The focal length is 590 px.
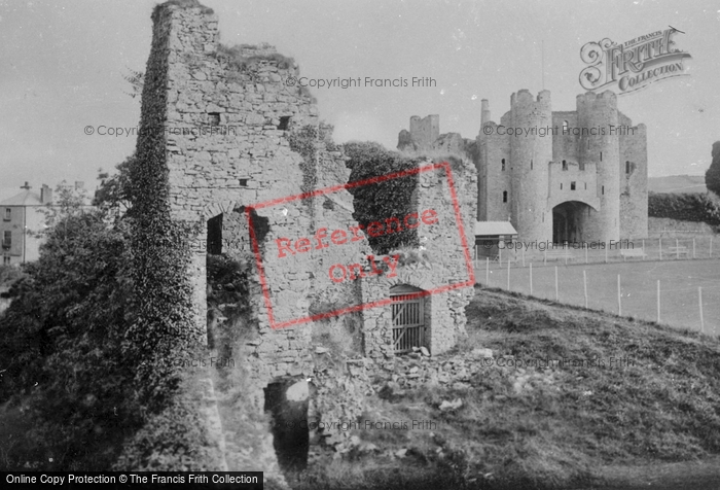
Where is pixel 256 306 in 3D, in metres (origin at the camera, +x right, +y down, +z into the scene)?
(-2.08, 1.23, 11.85)

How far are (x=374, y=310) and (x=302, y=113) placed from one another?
6177 mm

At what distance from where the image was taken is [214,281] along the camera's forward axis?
15.3 m

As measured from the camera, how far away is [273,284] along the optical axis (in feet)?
39.1

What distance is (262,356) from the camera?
1179 cm

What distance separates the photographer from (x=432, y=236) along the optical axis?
59.2ft

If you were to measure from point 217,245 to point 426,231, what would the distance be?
6.69 meters

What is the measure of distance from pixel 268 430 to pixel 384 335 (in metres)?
5.59

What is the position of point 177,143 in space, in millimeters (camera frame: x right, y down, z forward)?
(-3543, -1966, 11414)

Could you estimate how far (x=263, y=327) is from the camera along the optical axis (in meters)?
11.8

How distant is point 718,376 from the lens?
15.1 meters

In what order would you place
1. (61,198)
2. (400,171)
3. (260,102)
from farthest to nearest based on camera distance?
(61,198) → (400,171) → (260,102)

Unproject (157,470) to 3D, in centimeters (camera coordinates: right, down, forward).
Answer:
(-303, 338, 881)

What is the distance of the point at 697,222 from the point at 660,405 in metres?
45.4

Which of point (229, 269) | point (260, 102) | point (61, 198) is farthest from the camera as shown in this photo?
point (61, 198)

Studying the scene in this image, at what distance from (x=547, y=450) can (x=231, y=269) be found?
29.0 ft

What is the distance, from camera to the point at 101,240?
56.6 ft

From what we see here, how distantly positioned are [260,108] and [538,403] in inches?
376

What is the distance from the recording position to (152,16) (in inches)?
487

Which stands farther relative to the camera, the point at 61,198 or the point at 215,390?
the point at 61,198

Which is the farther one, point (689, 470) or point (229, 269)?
point (229, 269)

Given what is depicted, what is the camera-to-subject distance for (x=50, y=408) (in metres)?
13.6
